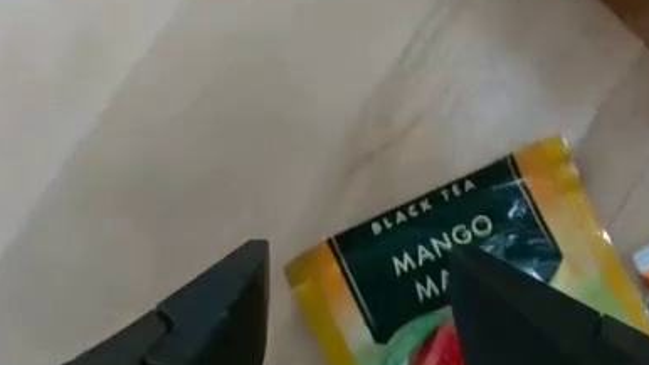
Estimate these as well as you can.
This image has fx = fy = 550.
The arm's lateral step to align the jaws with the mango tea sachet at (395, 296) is 0.005 m to the right.
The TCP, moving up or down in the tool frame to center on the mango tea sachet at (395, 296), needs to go 0.006 m down.
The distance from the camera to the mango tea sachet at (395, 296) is 0.111 m.
